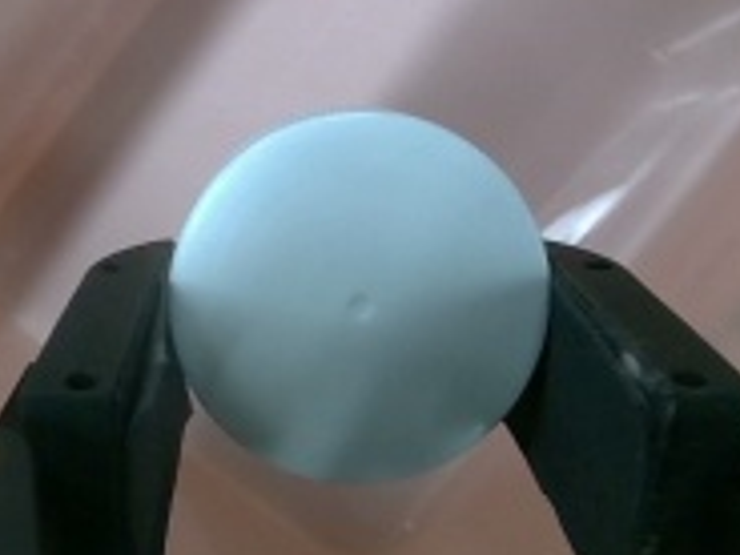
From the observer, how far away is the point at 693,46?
0.800 ft

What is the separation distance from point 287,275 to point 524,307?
0.025 m

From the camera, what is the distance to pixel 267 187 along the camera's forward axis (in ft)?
0.293

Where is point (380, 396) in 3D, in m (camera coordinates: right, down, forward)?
(0.001, 0.012, 0.093)

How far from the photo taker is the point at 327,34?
22.8cm

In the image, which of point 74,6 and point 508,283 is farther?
point 74,6

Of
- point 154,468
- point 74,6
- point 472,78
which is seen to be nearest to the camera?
point 154,468

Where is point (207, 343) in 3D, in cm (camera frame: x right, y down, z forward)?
(-1.7, 0.7, 9.1)

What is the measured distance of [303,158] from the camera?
89mm

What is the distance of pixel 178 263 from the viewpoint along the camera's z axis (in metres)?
0.091

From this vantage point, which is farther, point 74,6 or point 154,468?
point 74,6

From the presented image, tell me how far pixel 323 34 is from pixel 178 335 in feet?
0.504

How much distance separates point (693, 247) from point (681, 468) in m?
0.184

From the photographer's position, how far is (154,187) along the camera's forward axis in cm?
22.8

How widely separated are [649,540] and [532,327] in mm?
25

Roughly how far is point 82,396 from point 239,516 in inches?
7.07

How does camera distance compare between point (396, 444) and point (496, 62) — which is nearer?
point (396, 444)

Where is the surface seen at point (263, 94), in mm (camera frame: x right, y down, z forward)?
(-29, -48, 228)

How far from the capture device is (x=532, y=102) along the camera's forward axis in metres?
0.240

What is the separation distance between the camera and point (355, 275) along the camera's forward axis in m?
0.091

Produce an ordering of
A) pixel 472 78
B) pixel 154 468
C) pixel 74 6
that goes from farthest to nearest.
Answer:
1. pixel 472 78
2. pixel 74 6
3. pixel 154 468

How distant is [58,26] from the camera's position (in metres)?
0.206
